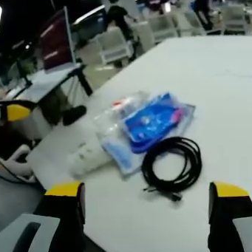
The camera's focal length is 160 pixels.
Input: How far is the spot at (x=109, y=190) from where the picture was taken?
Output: 273 millimetres
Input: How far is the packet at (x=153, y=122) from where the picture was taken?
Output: 336 millimetres
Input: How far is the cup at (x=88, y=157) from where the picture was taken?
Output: 294 millimetres
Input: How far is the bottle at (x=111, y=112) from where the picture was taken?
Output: 389 millimetres
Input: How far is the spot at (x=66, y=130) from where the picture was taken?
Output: 496 millimetres
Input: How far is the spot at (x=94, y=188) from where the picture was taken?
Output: 287 millimetres
